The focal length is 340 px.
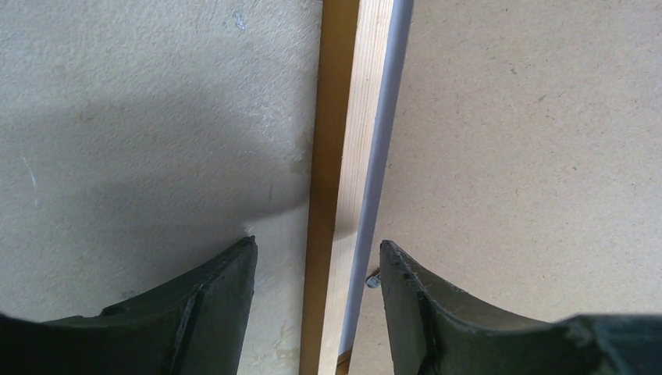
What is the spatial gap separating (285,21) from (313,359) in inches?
7.29

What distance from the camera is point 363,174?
0.473 feet

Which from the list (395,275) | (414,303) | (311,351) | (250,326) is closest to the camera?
(414,303)

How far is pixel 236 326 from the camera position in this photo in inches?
4.45

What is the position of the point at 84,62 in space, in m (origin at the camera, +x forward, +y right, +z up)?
(0.087, -0.066, 0.034)

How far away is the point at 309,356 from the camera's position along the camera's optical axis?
0.686 ft

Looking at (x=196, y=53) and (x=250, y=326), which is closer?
(x=196, y=53)

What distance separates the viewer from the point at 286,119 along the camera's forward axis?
132 mm

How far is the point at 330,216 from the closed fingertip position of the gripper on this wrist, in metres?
0.014

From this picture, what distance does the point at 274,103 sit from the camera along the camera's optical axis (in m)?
0.125

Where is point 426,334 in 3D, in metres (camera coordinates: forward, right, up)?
(0.076, 0.020, -0.033)

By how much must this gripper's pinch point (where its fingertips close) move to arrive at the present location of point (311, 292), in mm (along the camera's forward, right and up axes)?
(35, -5, -31)

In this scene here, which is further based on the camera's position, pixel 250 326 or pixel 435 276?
pixel 250 326

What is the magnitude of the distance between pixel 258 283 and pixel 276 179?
5.7 centimetres

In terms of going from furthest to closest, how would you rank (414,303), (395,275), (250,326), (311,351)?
(311,351) → (250,326) → (395,275) → (414,303)

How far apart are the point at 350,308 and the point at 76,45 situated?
0.636ft

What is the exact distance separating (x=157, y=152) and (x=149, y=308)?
0.055 metres

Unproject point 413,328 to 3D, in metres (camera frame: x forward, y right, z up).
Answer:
(0.087, 0.020, -0.036)

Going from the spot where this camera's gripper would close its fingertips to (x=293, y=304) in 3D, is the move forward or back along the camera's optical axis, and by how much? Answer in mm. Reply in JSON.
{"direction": "forward", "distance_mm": 41}

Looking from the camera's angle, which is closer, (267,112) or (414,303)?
(414,303)

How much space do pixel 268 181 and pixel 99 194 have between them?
58mm

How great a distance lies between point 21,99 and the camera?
0.083 meters

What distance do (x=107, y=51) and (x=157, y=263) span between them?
7.6 centimetres

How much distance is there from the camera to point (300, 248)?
0.171 meters

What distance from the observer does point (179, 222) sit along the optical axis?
124 millimetres

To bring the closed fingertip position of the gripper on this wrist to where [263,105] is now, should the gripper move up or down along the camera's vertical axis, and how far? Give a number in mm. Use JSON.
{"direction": "up", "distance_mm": 55}

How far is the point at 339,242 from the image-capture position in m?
0.156
